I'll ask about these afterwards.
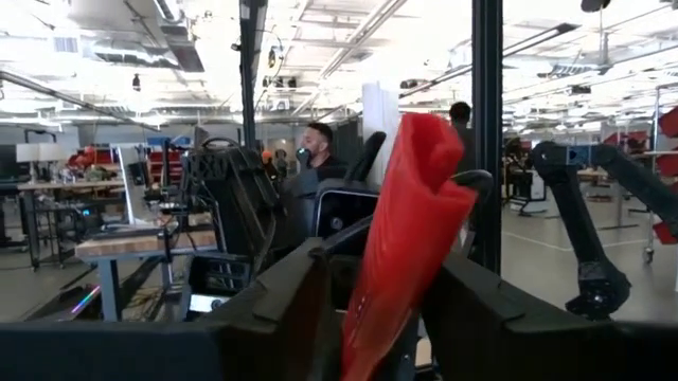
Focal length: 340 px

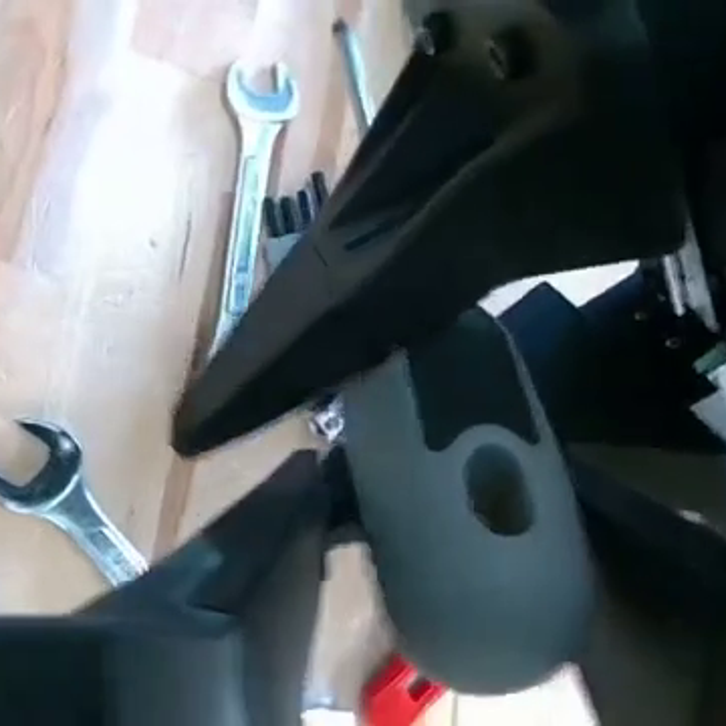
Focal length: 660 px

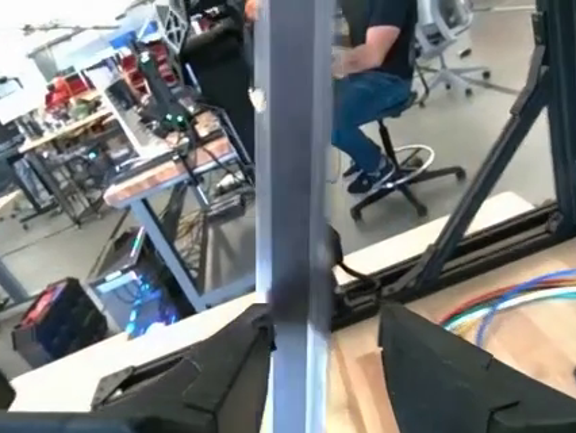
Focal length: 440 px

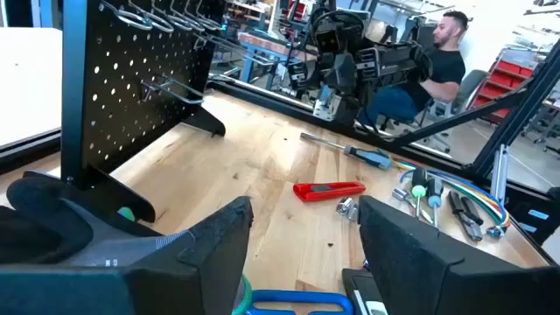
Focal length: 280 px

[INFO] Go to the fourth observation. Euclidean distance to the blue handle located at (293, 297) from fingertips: 179 millimetres
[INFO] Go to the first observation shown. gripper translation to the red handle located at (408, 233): Right by 4 millimetres, up by 23 millimetres, back by 32 millimetres
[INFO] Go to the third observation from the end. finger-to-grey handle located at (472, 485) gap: 21 millimetres
